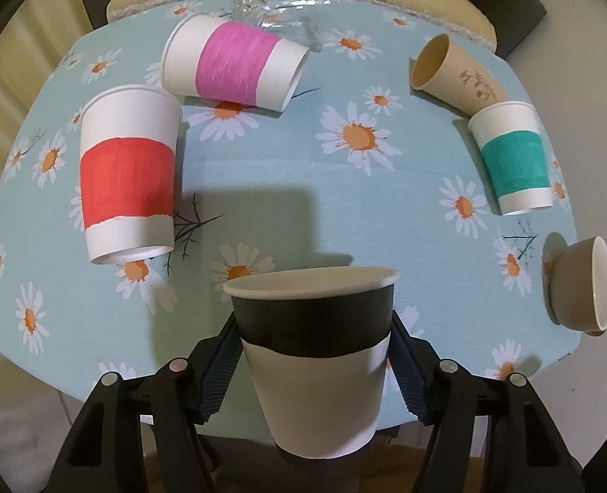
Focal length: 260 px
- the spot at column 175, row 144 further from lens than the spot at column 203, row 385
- Yes
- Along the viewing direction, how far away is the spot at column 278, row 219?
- Approximately 6.3 inches
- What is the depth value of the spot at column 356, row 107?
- Approximately 7.3 inches
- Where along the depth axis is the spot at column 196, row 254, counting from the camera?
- Approximately 5.9 inches
